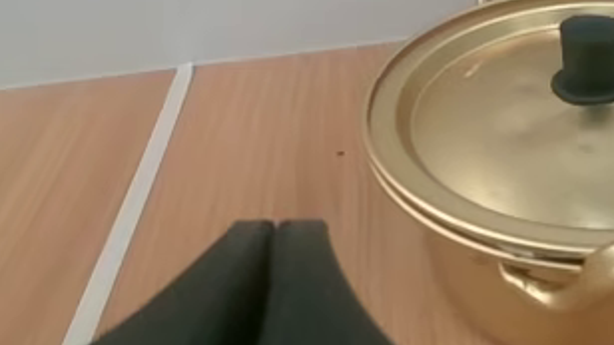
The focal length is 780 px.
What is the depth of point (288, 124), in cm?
43.7
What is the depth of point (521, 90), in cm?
29.0
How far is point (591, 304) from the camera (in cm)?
21.1
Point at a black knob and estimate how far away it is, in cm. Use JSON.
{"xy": [593, 56], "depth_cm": 26.8}
